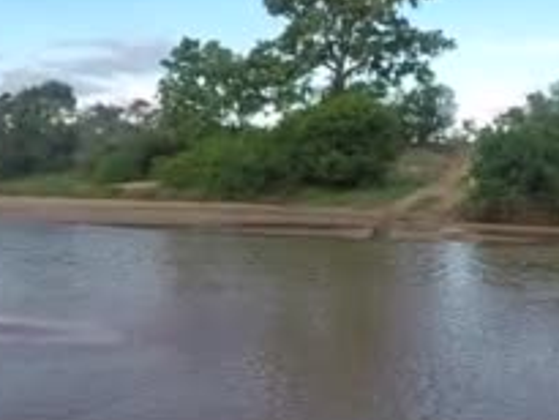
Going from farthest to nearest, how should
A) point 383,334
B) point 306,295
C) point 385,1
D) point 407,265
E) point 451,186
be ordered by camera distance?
point 385,1 → point 451,186 → point 407,265 → point 306,295 → point 383,334

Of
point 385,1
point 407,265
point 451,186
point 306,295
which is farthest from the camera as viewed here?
point 385,1

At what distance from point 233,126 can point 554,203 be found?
2229 cm

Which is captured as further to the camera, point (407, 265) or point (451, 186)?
point (451, 186)

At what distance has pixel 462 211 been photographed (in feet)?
116

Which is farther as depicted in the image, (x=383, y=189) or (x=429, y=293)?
(x=383, y=189)

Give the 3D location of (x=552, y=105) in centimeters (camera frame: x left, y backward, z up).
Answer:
(-954, -3534, 370)

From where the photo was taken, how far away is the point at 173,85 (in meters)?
54.9

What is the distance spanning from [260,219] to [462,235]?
907 cm

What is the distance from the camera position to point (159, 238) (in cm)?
2706

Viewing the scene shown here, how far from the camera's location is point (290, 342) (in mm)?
11293

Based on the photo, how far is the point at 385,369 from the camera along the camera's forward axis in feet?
32.2

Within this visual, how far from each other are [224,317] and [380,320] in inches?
76.3

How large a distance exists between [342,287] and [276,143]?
29.0 m

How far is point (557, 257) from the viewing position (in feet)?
72.6

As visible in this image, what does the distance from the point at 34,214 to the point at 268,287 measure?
86.7ft

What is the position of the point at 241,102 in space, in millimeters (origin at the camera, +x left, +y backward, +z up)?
(1776, -52193, 5328)

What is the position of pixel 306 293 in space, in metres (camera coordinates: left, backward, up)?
(-0.43, -15.49, -1.24)

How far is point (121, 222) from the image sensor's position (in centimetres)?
3537

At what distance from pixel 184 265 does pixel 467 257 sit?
245 inches

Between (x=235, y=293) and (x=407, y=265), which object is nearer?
(x=235, y=293)

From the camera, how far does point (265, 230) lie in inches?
1198

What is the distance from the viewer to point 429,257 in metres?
22.0
